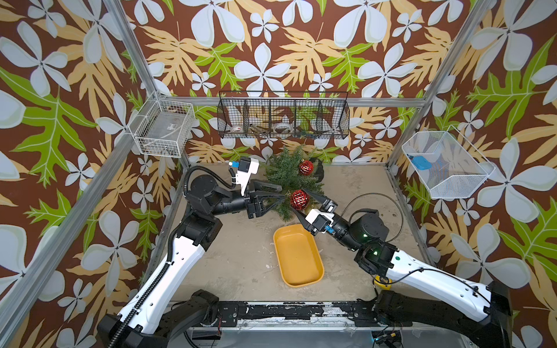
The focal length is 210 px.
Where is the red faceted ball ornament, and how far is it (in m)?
(306, 168), 0.725 m
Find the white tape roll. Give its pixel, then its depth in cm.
(281, 126), 100.7 cm
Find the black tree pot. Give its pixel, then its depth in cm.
(319, 172), 111.5 cm
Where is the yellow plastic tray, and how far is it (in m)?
(292, 243), 0.916 m
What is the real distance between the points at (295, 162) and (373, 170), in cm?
68.5
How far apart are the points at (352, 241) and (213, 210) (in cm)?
34.8
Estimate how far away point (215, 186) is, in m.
0.47
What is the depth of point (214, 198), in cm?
48.4
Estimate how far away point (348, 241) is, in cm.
53.2
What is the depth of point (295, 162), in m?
0.74
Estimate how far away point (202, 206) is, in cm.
46.2
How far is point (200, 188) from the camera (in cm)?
46.7
